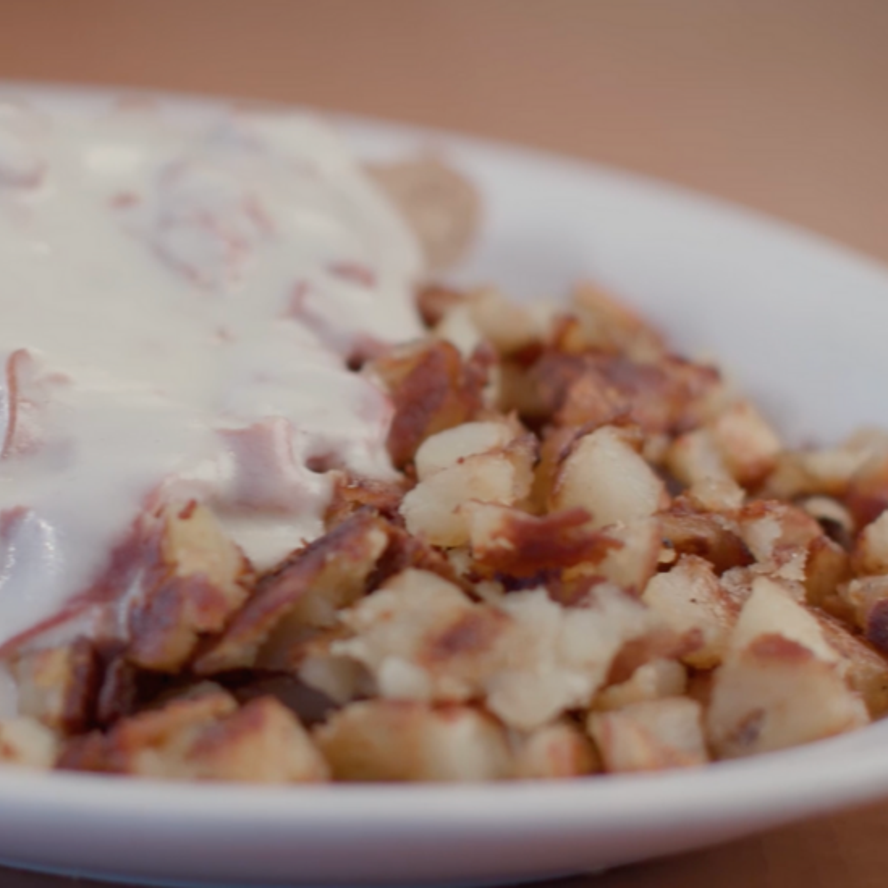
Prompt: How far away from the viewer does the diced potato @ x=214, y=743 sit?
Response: ~261 millimeters.

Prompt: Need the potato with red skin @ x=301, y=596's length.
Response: ~31 millimeters.

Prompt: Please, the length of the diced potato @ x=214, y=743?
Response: ~25 millimeters.

